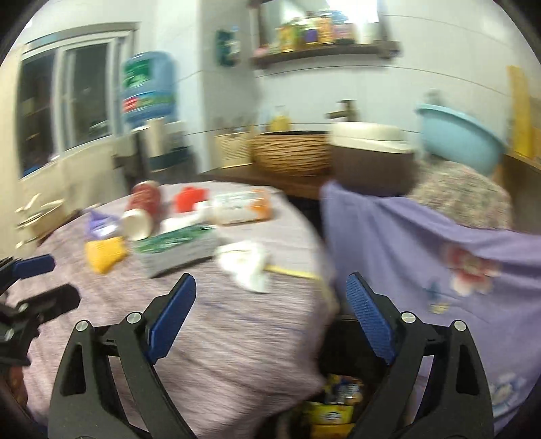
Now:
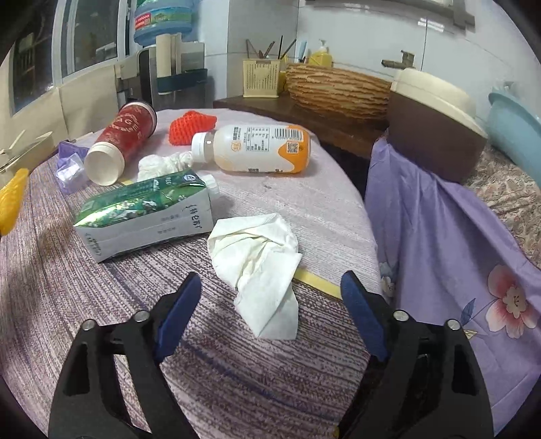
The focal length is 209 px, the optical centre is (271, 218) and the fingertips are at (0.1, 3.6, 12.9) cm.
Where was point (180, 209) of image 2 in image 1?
[200, 241]
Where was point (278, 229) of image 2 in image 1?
[255, 246]
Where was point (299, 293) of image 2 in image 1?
[269, 275]
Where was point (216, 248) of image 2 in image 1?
[221, 258]
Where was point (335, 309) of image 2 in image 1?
[291, 279]
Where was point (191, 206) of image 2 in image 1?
[205, 239]
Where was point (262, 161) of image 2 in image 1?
[242, 214]
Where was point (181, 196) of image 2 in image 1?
[199, 234]
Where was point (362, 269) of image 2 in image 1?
[308, 260]
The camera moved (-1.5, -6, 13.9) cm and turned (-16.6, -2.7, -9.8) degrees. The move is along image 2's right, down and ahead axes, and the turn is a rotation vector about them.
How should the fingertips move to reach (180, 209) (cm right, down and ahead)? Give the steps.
In image 1: (200, 241)
Lens distortion: small
Corrected for the turn = (200, 241) rotated by (16.6, 2.7, 9.8) degrees = (212, 169)
Shift in y = 169 - 209 = -40 px
Pixels from centre = 169 - 218 = -49 px
Depth = (focal length · move down - pixels from centre · move ahead) / shift = (209 · (-6) - (-49) · 13.9) / (-40) = (-1254 - (-681.1)) / (-40) = -572.9 / (-40) = 14.3 cm
Right of the camera ≈ -6.6 cm
Down from the camera ≈ -0.7 cm
From the fingertips = (right, down, depth) - fingertips = (-6.6, -0.7, 14.3) - (0.1, 3.6, 12.9) = (-6.7, -4.3, 1.4) cm
Between the fingers? no
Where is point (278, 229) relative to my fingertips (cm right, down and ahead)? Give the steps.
In image 1: (255, 246)
Lens distortion: small
Corrected for the turn = (255, 246) rotated by (16.6, 2.7, 9.8) degrees = (266, 183)
Shift in y = 183 - 229 = -46 px
Pixels from centre = 183 - 218 = -35 px
Depth = (focal length · move down - pixels from centre · move ahead) / shift = (209 · (-6) - (-35) · 13.9) / (-46) = (-1254 - (-486.5)) / (-46) = -767.5 / (-46) = 16.7 cm
Right of the camera = (x - centre x) · depth / focal length = (278 - 271) · 16.7 / 209 = 0.6 cm
Down from the camera = (y - centre y) · depth / focal length = (229 - 218) · 16.7 / 209 = 0.9 cm
From the fingertips = (right, down, depth) - fingertips = (0.6, 0.9, 16.7) - (0.1, 3.6, 12.9) = (0.5, -2.7, 3.8) cm
Between the fingers? no
